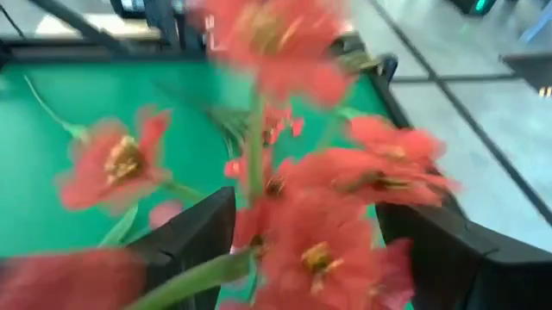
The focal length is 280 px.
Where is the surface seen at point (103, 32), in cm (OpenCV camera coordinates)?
(-32.0, -22.6, 51.9)

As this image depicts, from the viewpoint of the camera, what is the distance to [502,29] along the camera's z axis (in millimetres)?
2486

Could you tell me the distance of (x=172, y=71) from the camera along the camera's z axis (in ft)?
1.80

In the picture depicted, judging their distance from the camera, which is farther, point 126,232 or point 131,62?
point 131,62

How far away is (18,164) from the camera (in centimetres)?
39.7

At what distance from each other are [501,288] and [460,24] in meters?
3.16

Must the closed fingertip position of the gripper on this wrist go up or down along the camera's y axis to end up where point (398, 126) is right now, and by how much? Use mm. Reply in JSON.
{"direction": "up", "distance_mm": 67}

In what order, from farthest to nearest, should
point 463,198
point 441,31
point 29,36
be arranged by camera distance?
point 441,31
point 463,198
point 29,36

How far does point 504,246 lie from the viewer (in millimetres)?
60

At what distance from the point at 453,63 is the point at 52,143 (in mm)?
2492

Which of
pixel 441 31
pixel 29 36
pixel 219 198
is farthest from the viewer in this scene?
pixel 441 31

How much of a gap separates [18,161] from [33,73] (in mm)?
211

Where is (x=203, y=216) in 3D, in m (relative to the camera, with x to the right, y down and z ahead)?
(-0.020, 0.018, 0.079)

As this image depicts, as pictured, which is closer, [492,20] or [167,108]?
[167,108]

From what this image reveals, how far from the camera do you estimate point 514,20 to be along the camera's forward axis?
2607mm

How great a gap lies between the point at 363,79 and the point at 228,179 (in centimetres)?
36.2

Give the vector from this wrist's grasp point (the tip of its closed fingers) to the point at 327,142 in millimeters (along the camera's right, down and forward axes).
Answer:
(78, -36, 363)

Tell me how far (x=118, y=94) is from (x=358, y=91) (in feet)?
1.48

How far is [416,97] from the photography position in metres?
1.83

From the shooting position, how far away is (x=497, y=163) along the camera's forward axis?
1.55 metres

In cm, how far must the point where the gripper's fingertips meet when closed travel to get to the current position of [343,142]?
38.3

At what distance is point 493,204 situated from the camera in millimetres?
1392

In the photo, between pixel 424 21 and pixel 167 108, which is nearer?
pixel 167 108

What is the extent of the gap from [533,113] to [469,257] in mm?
2464

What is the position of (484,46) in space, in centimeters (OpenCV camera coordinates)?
(173.7, -88.8, 229.7)

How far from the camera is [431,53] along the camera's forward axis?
2166 millimetres

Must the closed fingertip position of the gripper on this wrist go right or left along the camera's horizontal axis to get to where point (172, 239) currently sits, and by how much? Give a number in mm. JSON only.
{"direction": "left", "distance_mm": 34}
